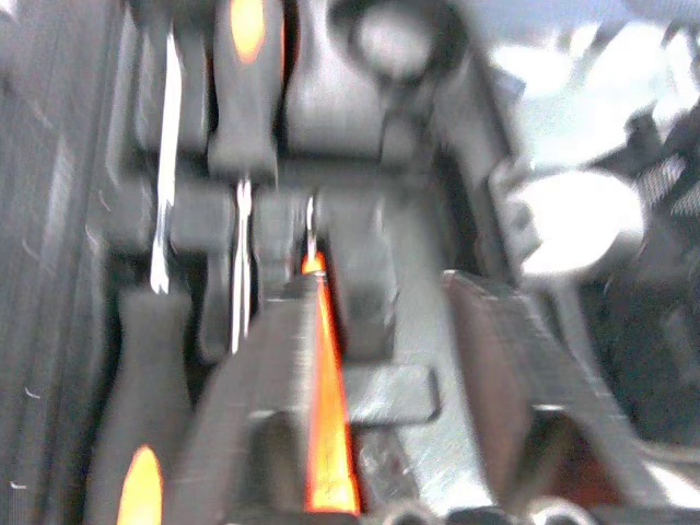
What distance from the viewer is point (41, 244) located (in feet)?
0.348

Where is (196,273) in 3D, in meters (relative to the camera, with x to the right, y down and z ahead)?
(-0.044, 0.003, 0.123)

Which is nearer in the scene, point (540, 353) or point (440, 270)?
point (540, 353)

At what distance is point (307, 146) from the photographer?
14.8 centimetres

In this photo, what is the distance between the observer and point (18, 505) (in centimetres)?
8.6

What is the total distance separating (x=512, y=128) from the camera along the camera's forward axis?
6.10 inches

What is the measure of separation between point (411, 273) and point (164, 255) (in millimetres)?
78

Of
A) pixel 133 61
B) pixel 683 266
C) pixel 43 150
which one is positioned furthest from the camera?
pixel 683 266

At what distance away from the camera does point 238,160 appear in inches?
5.12

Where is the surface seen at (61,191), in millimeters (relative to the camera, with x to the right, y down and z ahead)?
(-76, -19, 112)

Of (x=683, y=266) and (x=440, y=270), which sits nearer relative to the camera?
(x=440, y=270)

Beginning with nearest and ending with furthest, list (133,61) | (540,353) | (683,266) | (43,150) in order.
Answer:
(540,353), (43,150), (133,61), (683,266)

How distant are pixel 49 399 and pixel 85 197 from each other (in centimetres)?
5.2

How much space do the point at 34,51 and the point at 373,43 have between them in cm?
11.3

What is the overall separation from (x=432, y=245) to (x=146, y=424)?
0.337 feet

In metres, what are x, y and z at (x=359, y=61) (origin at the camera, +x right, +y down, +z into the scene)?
(0.004, -0.076, 0.161)

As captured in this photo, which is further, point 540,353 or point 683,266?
point 683,266

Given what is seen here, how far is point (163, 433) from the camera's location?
0.325ft

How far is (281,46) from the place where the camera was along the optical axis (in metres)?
0.155

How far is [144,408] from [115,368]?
0.016m

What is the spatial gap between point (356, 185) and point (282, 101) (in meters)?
0.039

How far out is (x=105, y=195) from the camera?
0.388 ft

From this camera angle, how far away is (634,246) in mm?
293
